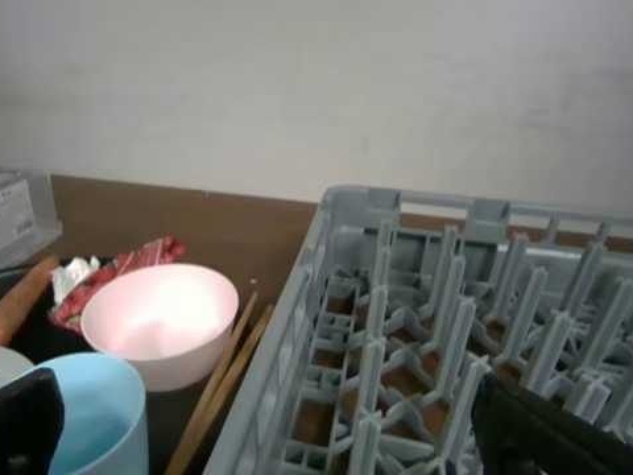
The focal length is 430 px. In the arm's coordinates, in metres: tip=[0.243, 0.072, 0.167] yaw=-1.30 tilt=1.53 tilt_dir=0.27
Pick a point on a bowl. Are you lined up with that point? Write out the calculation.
Bowl: at (161, 321)
Spot straight below the gripper: below the image
Gap right in the image ≈ -0.093 m
Gap up in the image ≈ 0.237 m
Image right, in the arm's axes = (cos(yaw), sin(yaw)) = (cos(-1.30), sin(-1.30)) = (0.267, -0.964)
Image up, in the arm's axes = (-sin(yaw), cos(yaw)) = (0.964, 0.267)
Move = gap right × image right + gap up × image up = -0.093 × (0.267, -0.964) + 0.237 × (0.964, 0.267) = (0.204, 0.153) m
Target = tip + move = (0.243, 0.072) + (0.204, 0.153) = (0.447, 0.225) m
Length of the move = √(0.204² + 0.153²) = 0.255 m
Lined up (within 0.02 m)? 0.255 ≥ 0.02, so no
